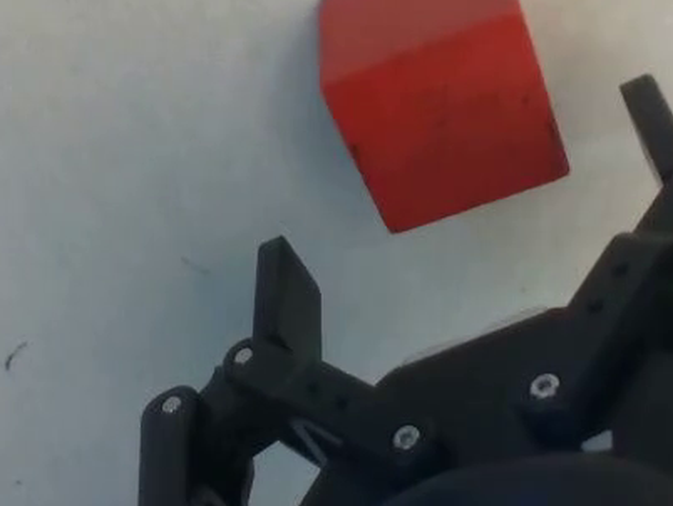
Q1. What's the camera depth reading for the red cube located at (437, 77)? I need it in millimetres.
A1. 244

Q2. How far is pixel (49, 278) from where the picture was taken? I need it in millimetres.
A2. 341

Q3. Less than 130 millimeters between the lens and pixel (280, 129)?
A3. No.

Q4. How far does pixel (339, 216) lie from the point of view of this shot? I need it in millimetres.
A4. 327

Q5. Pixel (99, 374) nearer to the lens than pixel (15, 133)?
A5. No.

